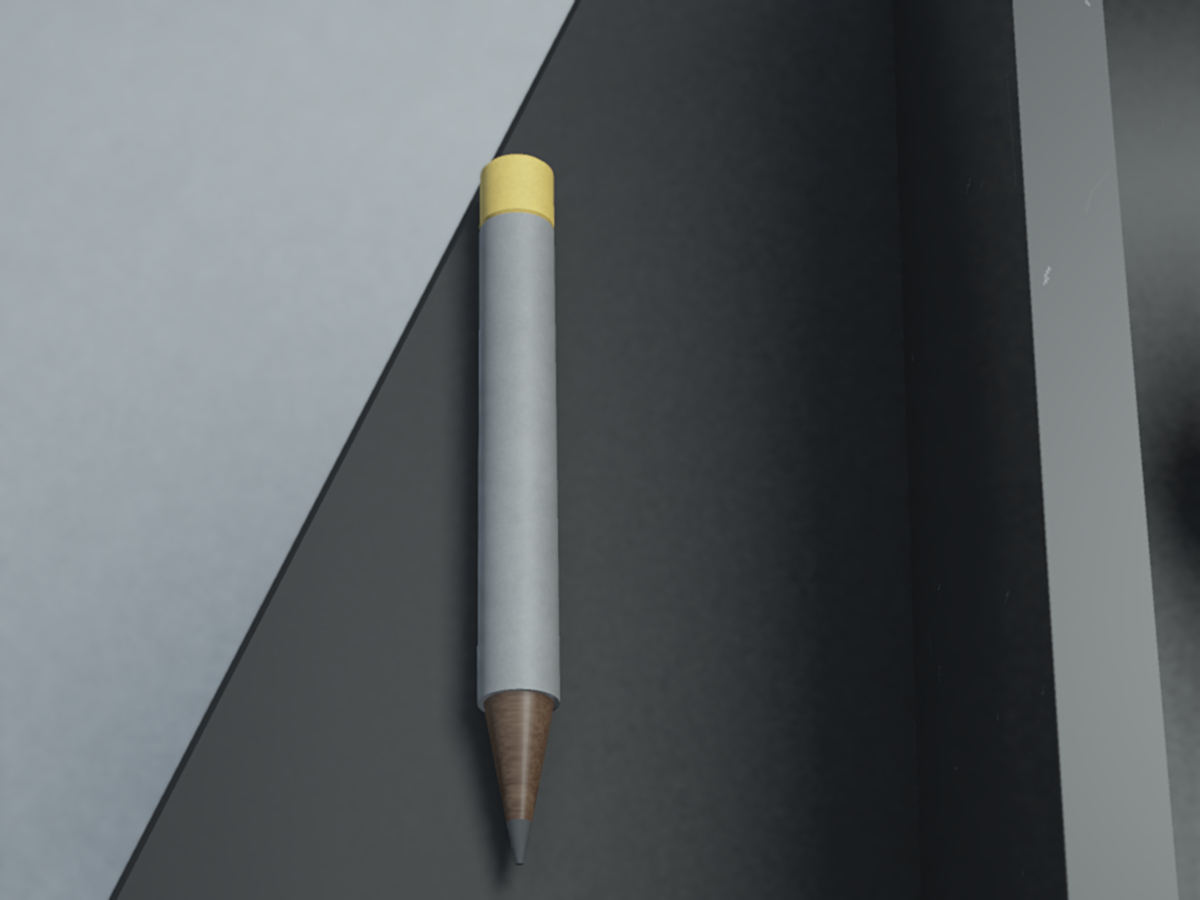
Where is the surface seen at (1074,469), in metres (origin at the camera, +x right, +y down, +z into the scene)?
(0.066, 0.003, 0.318)

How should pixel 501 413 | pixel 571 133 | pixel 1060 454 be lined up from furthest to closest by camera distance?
pixel 571 133
pixel 501 413
pixel 1060 454

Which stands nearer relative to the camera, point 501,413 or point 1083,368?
point 1083,368

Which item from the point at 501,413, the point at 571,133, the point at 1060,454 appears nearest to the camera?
the point at 1060,454

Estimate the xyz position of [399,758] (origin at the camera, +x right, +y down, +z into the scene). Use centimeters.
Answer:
(-3.7, 5.7, 42.3)

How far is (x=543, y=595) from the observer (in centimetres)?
42.4

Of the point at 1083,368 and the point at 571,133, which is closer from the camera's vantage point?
the point at 1083,368

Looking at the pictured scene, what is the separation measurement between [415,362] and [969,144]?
0.126 m

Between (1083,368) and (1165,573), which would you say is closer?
(1083,368)

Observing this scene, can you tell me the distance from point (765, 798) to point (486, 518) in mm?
73

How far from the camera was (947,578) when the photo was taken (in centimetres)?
39.7

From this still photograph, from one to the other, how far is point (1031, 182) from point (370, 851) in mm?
171

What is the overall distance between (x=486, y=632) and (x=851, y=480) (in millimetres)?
81

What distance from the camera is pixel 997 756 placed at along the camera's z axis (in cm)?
34.3

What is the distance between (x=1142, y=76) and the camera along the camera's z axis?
0.494 meters

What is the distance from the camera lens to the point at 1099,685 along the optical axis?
30.4 cm

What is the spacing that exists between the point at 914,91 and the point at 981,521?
129mm

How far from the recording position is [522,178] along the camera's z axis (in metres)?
0.464

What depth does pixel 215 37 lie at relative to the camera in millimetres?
1391

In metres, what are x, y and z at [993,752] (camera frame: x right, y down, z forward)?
(0.059, 0.046, 0.347)

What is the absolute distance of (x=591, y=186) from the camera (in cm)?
48.2

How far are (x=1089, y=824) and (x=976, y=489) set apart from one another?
8.7cm

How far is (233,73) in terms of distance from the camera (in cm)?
137.9
